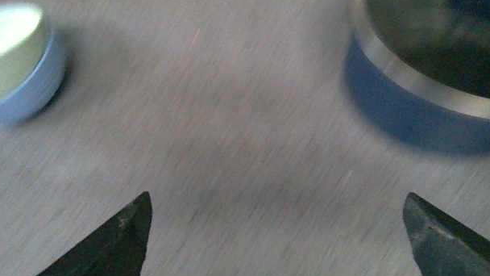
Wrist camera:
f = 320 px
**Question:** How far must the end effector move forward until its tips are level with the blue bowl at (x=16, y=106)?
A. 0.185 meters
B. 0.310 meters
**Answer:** A. 0.185 meters

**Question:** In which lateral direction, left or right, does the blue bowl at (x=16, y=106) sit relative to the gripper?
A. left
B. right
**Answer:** A. left

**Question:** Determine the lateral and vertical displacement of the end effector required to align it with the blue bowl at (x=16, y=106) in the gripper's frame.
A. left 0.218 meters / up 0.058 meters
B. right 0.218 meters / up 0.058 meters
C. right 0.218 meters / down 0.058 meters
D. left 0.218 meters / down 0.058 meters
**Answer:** D. left 0.218 meters / down 0.058 meters

